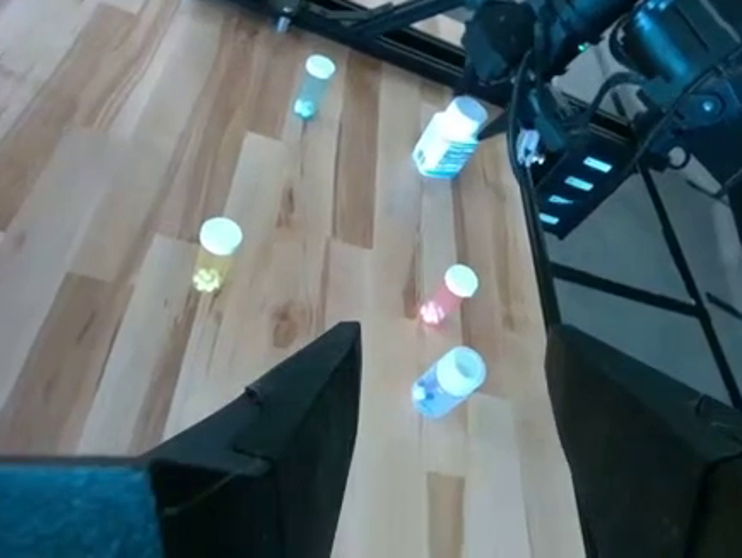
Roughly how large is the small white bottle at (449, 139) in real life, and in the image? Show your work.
True size ~ 8.9 cm
Endpoints: (429, 175), (473, 100)
Apparent size = sqrt((473 - 429)**2 + (175 - 100)**2) = 87 px
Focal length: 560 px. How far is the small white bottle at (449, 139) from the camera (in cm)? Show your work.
Distance = focal length * true size / apparent size = 560 * 8.9 / 87 = 57.3 cm
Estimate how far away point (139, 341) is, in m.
0.37
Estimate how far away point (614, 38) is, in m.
0.48
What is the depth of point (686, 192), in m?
2.67
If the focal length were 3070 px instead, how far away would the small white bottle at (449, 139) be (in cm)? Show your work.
Distance = focal length * true size / apparent size = 3070 * 8.9 / 87 = 314.1 cm
